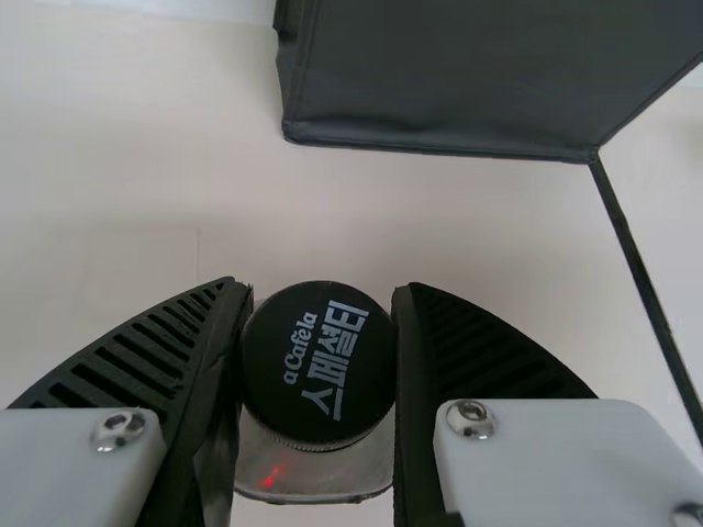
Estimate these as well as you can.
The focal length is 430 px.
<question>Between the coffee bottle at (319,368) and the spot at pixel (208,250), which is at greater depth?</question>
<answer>The spot at pixel (208,250).</answer>
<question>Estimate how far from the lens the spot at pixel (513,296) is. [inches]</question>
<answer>12 in.</answer>
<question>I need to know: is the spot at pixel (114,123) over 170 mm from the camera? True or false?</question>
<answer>True.</answer>
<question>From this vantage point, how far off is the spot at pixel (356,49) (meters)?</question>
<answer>0.27 m.</answer>
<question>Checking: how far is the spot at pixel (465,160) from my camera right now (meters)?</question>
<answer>0.35 m.</answer>
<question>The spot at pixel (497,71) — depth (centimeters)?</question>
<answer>30 cm.</answer>
